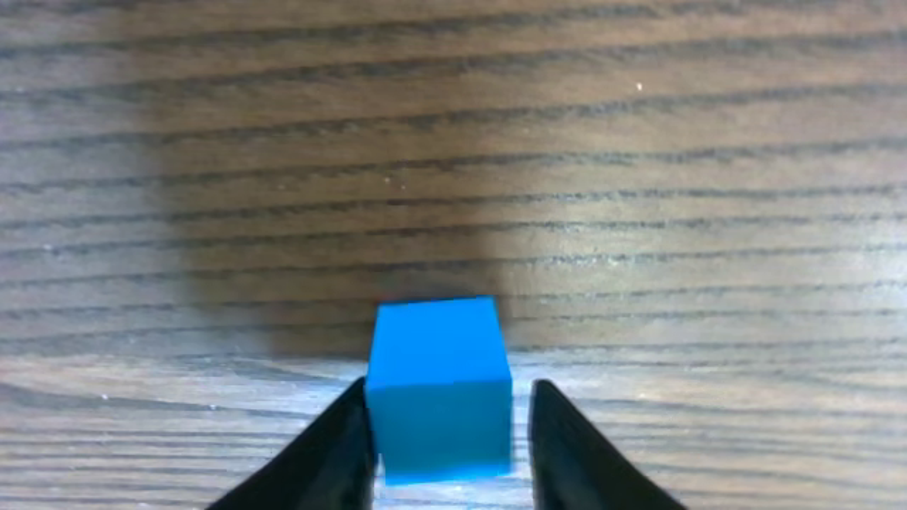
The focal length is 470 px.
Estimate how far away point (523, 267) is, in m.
0.101
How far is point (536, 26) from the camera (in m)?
0.081
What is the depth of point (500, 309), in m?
0.105
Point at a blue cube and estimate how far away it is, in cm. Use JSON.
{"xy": [440, 383], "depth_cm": 7.8}
